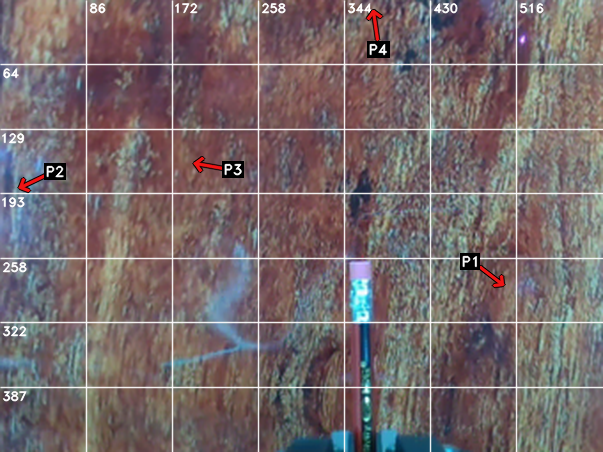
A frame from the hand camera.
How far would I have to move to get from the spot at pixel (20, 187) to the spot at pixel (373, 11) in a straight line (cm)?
~14.9 cm
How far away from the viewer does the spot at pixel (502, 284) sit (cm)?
~30.0 cm
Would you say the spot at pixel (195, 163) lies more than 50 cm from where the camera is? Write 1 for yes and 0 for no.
0
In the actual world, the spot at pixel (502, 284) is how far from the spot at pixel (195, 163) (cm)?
~12.6 cm
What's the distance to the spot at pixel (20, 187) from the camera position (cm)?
~31.5 cm
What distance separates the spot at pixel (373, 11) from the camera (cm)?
~30.3 cm
